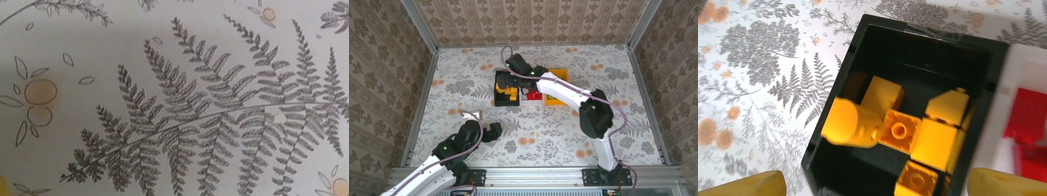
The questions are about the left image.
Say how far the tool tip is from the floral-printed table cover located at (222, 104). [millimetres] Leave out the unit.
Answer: 108
